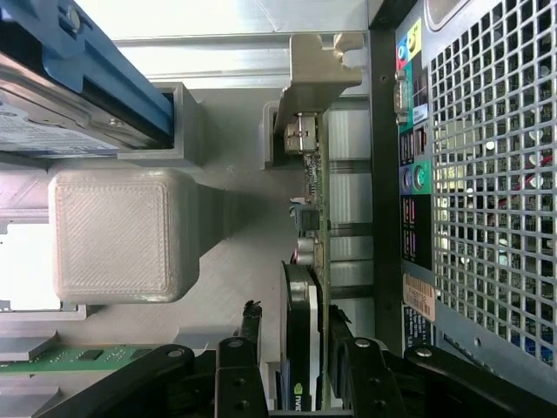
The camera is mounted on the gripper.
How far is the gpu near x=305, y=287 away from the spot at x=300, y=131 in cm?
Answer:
6.3 centimetres
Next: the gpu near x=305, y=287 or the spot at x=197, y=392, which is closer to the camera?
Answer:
The spot at x=197, y=392
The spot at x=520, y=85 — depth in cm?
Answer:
10.2 centimetres
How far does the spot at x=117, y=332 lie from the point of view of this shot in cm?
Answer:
21.1 centimetres
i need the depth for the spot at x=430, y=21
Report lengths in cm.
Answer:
15.6 centimetres
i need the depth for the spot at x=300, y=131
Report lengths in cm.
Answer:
13.3 centimetres
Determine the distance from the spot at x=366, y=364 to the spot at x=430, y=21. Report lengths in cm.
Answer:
15.1 centimetres
